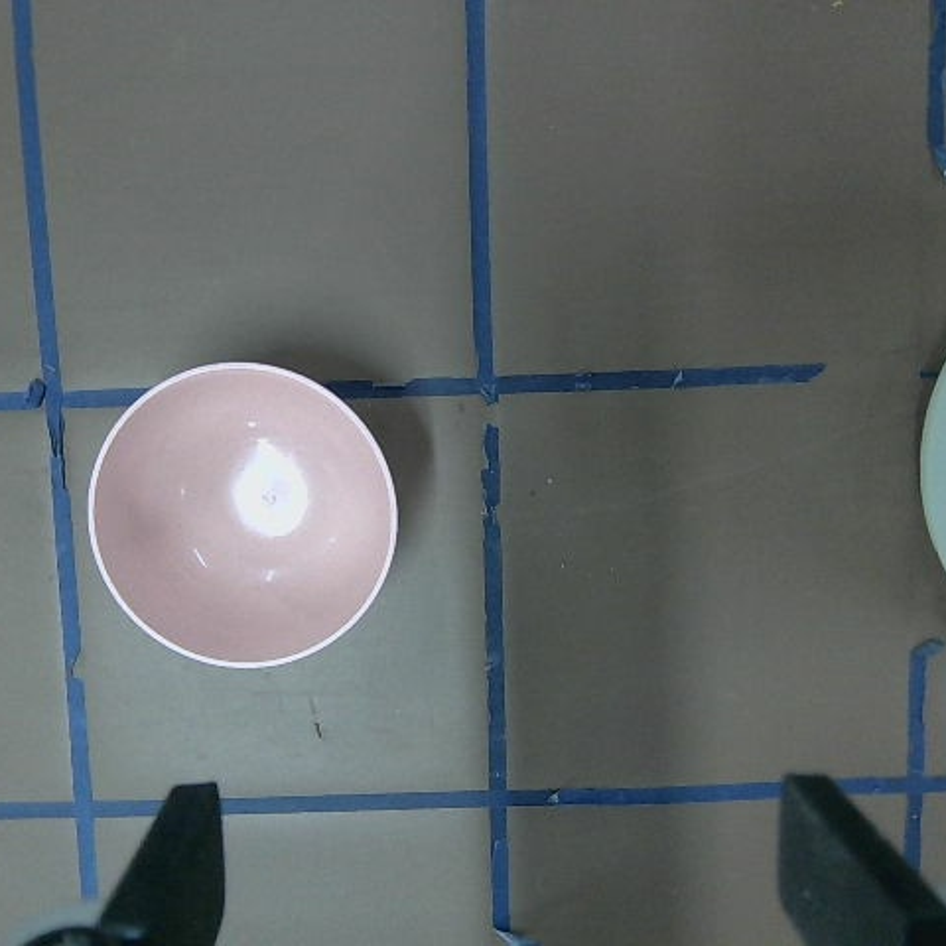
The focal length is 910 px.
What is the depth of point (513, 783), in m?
0.53
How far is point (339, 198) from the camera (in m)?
0.49
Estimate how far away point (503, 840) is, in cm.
52.9
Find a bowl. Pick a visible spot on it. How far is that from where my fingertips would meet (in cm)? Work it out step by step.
Where the fingertips would meet: at (493, 803), depth ≈ 16.0 cm
Bowl: at (241, 487), depth ≈ 50.1 cm
Forward = object depth - fingertip depth = 50.1 - 16.0 = 34.1 cm
Right of the fingertips ≈ -11.4 cm
Down from the fingertips ≈ -4.9 cm
Straight-line distance = sqrt(forward^2 + right^2 + down^2) = sqrt(34.1^2 + (-11.4)^2 + (-4.9)^2) = 36.3 cm
